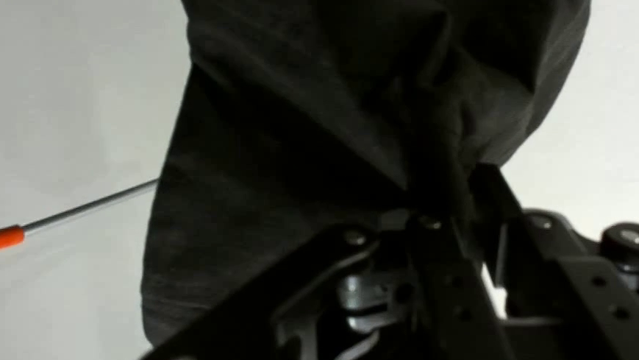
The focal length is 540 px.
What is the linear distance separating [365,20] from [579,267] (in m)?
0.10

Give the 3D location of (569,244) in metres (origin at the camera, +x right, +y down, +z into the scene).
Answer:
(0.055, 0.014, 0.116)

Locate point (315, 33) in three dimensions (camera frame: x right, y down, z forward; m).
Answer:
(-0.001, -0.046, 0.169)

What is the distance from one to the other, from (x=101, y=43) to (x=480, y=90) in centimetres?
69.5

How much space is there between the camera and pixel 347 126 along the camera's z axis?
0.546 ft

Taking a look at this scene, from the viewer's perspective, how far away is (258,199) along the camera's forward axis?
18.4 cm

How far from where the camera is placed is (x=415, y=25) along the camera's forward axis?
0.536 ft

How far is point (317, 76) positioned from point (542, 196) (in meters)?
0.50

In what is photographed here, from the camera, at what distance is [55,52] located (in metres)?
0.77

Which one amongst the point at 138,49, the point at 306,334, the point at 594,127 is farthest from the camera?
the point at 138,49

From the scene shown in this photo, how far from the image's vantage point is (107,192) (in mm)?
779

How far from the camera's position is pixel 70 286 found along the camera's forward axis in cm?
81.9

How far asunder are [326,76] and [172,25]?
0.60 m

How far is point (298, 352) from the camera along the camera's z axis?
0.10 meters

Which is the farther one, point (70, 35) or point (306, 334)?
point (70, 35)

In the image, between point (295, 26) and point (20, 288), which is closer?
point (295, 26)

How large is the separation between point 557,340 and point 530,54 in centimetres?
10.4

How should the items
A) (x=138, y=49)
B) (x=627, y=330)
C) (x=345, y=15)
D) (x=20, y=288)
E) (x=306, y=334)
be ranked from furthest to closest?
(x=20, y=288) > (x=138, y=49) > (x=345, y=15) > (x=306, y=334) > (x=627, y=330)

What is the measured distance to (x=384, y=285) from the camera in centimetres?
12.2

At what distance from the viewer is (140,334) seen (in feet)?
2.61

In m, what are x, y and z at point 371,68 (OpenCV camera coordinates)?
(0.016, -0.035, 0.165)

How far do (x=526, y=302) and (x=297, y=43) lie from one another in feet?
0.34

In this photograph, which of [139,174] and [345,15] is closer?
[345,15]
